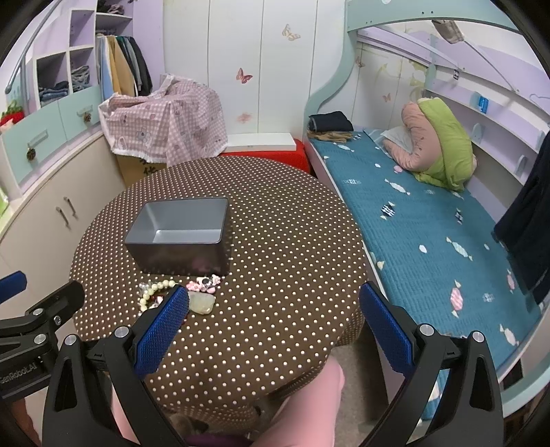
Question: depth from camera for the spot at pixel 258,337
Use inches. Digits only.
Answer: 8.9

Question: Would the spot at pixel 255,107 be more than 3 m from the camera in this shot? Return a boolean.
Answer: False

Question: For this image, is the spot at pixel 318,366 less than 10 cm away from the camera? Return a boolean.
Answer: False

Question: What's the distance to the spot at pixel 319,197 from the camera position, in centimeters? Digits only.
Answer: 43.0

